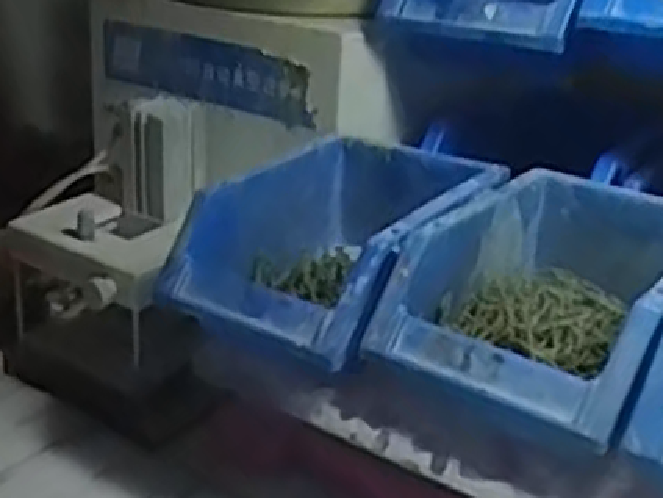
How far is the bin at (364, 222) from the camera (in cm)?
57.6
